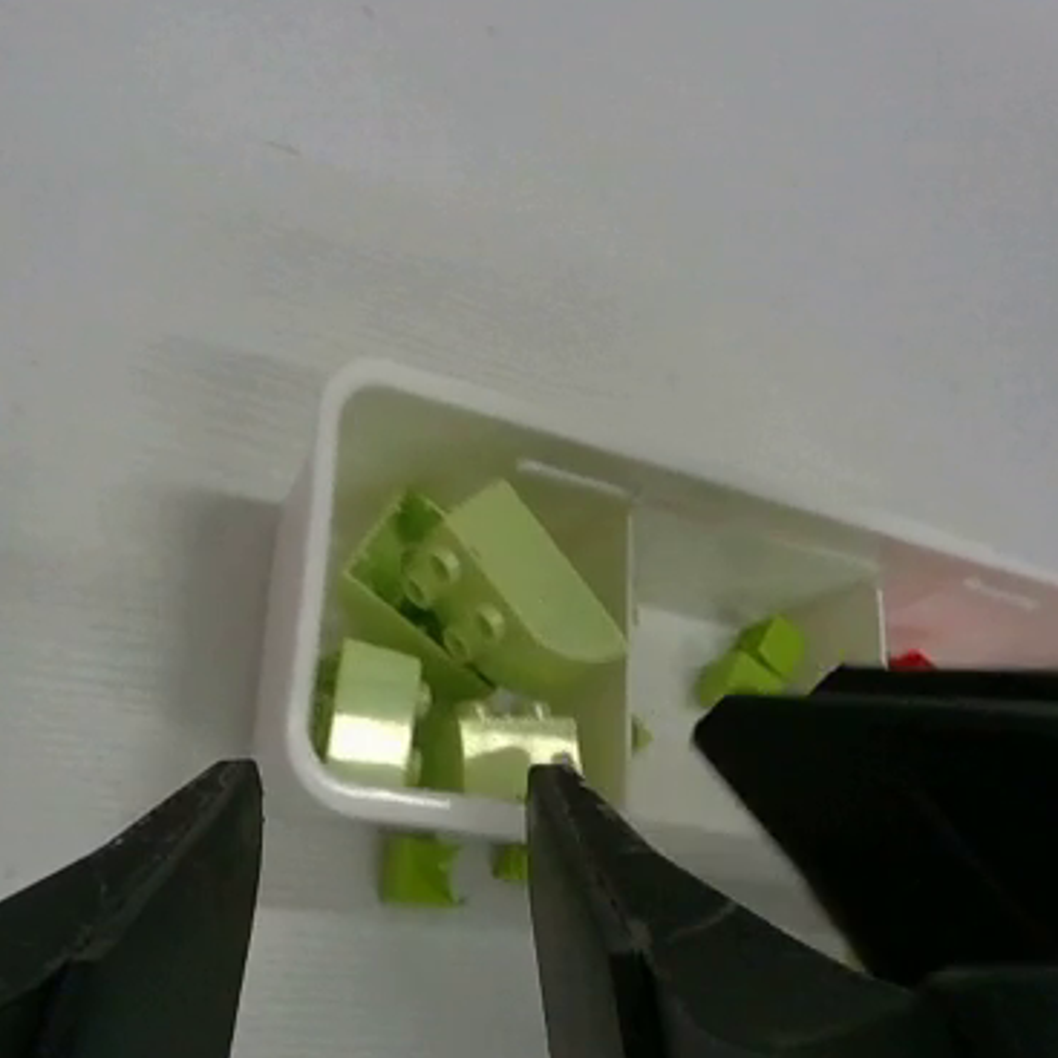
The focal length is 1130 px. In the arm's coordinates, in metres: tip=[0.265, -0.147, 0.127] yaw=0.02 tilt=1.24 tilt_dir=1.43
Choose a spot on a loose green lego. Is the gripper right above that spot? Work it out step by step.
Loose green lego: at (425, 869)
Spot straight below the gripper: (197, 890)
Offset right in the image ≈ 0.053 m
Offset up in the image ≈ 0.007 m
Image right, in the arm's axes = (cos(yaw), sin(yaw)) = (cos(0.02), sin(0.02)) = (1.000, 0.020)
Image up, in the arm's axes = (-sin(yaw), cos(yaw)) = (-0.020, 1.000)
Move = offset right × image right + offset up × image up = 0.053 × (1.000, 0.020) + 0.007 × (-0.020, 1.000) = (0.053, 0.008) m
Target = tip + move = (0.265, -0.147) + (0.053, 0.008) = (0.318, -0.139) m
Length of the move = √(0.053² + 0.008²) = 0.054 m
Lined up (within 0.02 m)? 0.054 ≥ 0.02, so no
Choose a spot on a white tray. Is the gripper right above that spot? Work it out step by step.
White tray: at (309, 578)
Spot straight below the gripper: (197, 890)
Offset right in the image ≈ 0.004 m
Offset up in the image ≈ 0.055 m
Image right, in the arm's axes = (cos(yaw), sin(yaw)) = (cos(0.02), sin(0.02)) = (1.000, 0.020)
Image up, in the arm's axes = (-sin(yaw), cos(yaw)) = (-0.020, 1.000)
Move = offset right × image right + offset up × image up = 0.004 × (1.000, 0.020) + 0.055 × (-0.020, 1.000) = (0.003, 0.055) m
Target = tip + move = (0.265, -0.147) + (0.003, 0.055) = (0.268, -0.092) m
Length of the move = √(0.003² + 0.055²) = 0.055 m
Lined up (within 0.02 m)? 0.055 ≥ 0.02, so no
